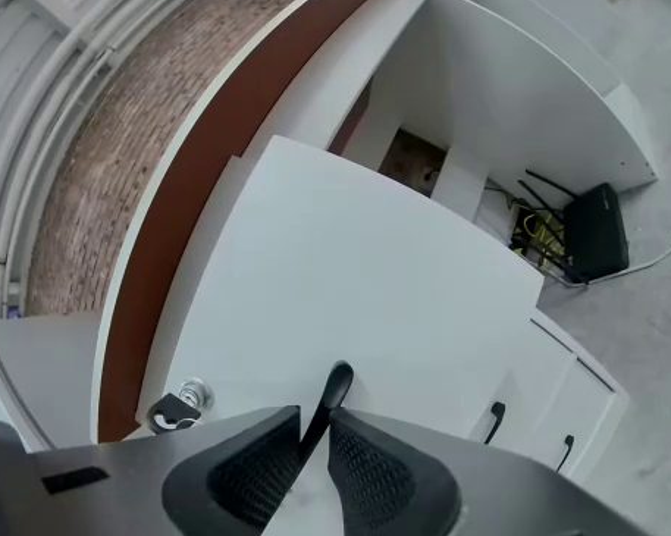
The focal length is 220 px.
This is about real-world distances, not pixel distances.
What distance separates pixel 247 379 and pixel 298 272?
0.205 ft

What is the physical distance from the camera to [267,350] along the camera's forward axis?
0.10m

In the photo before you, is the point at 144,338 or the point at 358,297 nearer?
the point at 358,297

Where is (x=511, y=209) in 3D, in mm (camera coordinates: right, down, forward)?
(628, -223, 688)

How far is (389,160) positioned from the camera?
75.6 cm

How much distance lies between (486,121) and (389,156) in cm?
34.2

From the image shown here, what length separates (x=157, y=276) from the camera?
162 mm

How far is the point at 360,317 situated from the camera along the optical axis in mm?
113

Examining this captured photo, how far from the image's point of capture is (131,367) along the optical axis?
15.1cm

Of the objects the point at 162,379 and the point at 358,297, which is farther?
the point at 162,379

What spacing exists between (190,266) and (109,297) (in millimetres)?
76

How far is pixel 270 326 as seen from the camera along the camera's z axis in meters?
0.10

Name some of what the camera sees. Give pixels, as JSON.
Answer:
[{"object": "drawer", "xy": [521, 398]}]

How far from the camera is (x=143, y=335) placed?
16.1 cm

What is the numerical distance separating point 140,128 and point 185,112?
0.28 metres

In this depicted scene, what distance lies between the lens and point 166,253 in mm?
165

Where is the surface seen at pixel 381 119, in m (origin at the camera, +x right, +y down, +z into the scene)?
(0.149, -0.470, 0.646)

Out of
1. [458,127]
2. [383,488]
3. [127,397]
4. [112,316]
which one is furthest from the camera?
[458,127]
